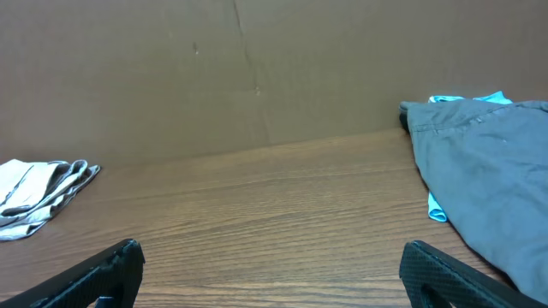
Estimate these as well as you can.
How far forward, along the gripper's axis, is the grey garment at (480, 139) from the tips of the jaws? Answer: About 30.2 centimeters, forward only.
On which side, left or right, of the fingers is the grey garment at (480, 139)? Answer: Right, no doubt.
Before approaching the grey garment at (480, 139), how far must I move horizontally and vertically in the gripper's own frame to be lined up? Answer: Move 30.2 centimeters to the right and 7.7 centimeters down.
